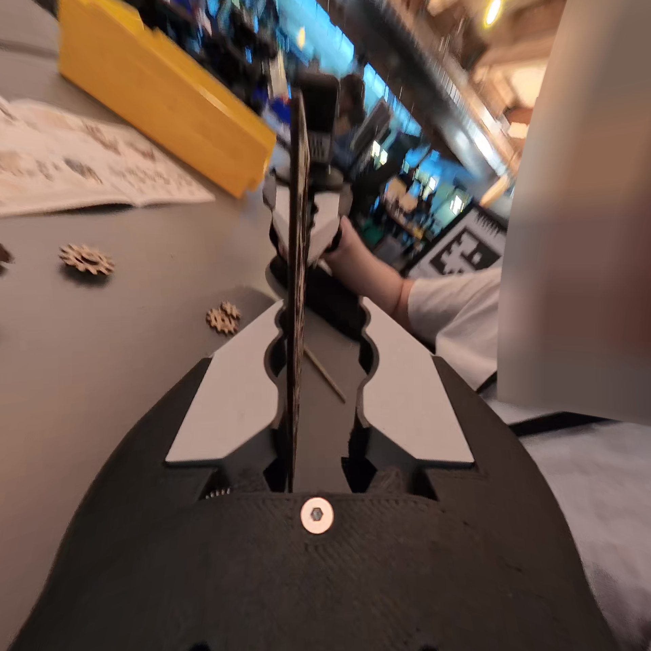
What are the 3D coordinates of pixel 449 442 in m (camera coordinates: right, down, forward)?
(0.030, 0.029, 0.067)

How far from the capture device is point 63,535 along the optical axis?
0.364ft

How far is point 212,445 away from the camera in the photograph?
0.066m

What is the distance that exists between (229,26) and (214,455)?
128.2 centimetres

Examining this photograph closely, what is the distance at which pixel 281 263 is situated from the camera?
1.250ft

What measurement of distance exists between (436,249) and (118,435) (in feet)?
3.017

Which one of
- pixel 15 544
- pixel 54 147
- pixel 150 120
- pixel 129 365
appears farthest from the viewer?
pixel 150 120

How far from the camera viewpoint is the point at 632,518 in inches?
8.24

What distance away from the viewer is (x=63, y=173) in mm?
235

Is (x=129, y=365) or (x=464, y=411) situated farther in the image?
(x=129, y=365)

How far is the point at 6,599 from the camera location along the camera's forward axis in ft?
0.307

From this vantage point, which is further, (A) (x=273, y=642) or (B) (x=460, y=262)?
(B) (x=460, y=262)

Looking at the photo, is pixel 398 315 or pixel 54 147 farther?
pixel 398 315

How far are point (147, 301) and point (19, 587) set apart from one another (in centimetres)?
16.4

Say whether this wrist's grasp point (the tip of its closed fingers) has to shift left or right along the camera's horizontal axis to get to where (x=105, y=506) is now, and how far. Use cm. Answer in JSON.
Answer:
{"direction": "left", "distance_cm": 4.4}

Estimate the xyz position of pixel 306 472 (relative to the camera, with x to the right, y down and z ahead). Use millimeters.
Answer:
(-14, 109, 202)

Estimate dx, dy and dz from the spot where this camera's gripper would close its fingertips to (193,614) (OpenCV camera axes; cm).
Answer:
(-1.9, 5.6, -11.3)

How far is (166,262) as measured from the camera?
257 millimetres

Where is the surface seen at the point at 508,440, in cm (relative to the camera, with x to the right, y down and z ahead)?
(4.5, 2.8, 6.7)

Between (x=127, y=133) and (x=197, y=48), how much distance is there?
75.0 cm

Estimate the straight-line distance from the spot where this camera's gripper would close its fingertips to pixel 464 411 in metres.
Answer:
0.095

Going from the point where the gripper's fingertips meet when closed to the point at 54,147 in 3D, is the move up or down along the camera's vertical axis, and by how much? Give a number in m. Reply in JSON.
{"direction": "up", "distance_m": 0.147}

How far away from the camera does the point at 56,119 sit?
0.932 ft

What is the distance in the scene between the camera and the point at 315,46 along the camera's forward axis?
483.8 centimetres

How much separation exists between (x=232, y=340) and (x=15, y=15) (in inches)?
27.08

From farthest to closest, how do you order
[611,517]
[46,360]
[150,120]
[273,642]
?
[150,120] > [611,517] > [46,360] > [273,642]

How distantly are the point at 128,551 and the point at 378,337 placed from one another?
0.278 ft
